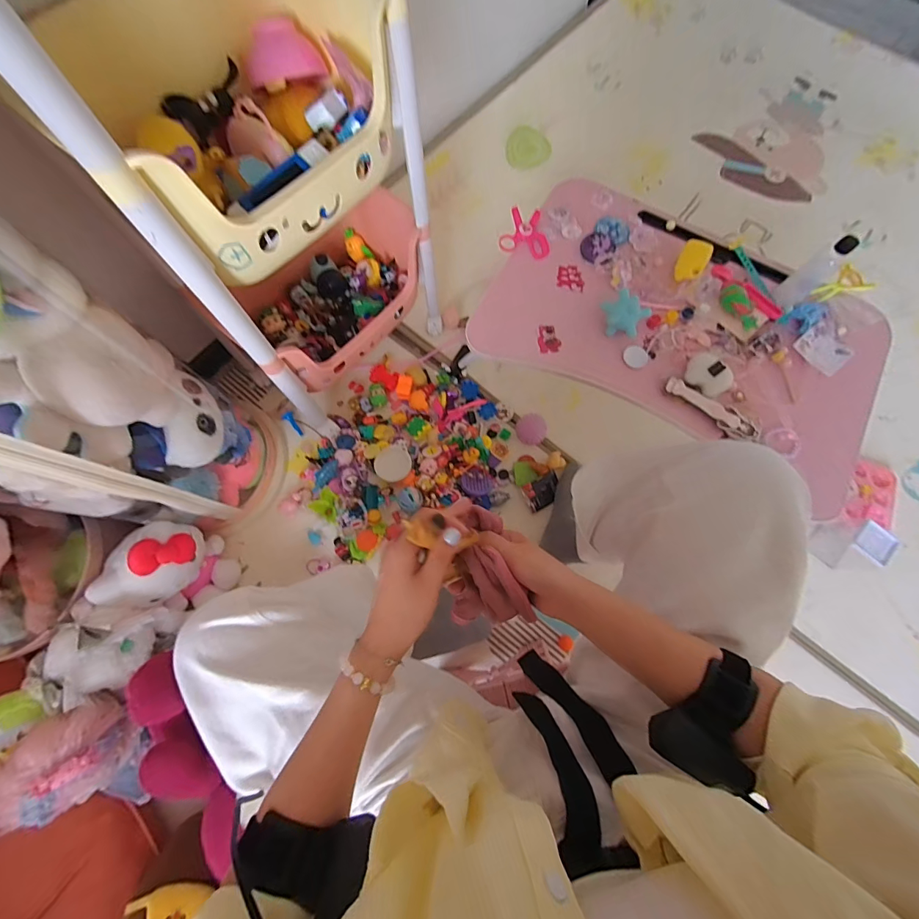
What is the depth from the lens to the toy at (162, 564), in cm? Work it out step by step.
Opposite edges: (86, 588), (242, 570)
Actual size parallel to the image plane ≈ 26.3 cm
Size in the image = sqrt((242 - 86)^2 + (588 - 570)^2) = 157 px
Focal length ≈ 410 px
Distance from the camera = focal length * actual size / size in the image = 410 * 26.3 / 157 = 68.7 cm
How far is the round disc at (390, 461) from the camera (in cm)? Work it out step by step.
Opposite edges: (392, 444), (392, 484)
Actual size parallel to the image plane ≈ 7.8 cm
Size in the image = 484 - 444 = 40 px
Distance from the camera = focal length * actual size / size in the image = 410 * 7.8 / 40 = 80.0 cm
